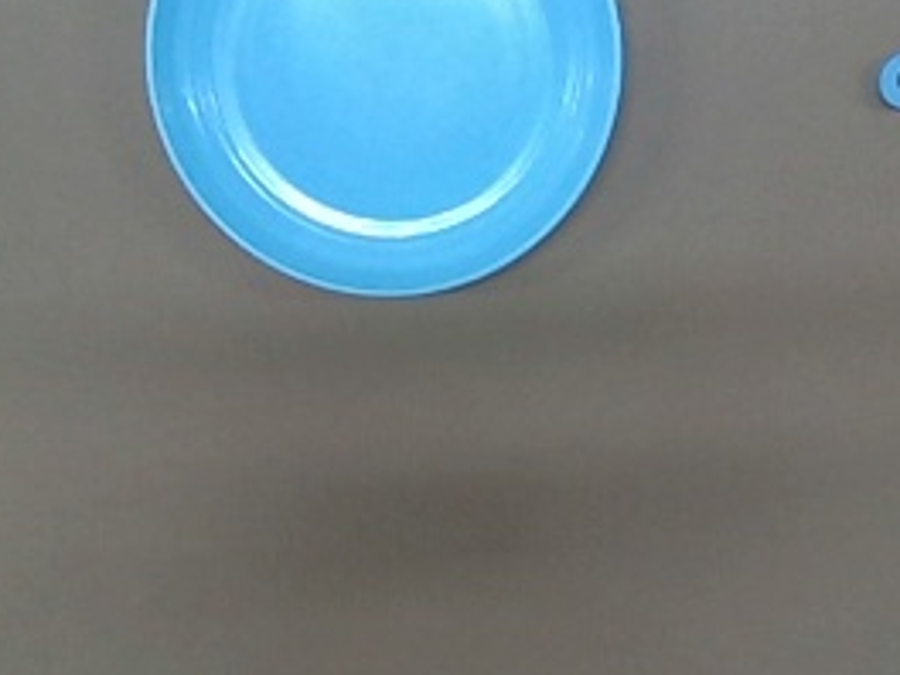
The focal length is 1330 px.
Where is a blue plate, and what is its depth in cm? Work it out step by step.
Position in the image: (390, 52)
Edge pixels: (144, 57), (622, 57)
Apparent size = 622 − 144 = 478 px
Real size ≈ 19.8 cm
Distance = focal length × real size ÷ apparent size = 1330 × 19.8 ÷ 478 = 55.1 cm
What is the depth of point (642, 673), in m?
0.620
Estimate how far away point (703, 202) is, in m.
0.581
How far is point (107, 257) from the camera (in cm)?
58.7
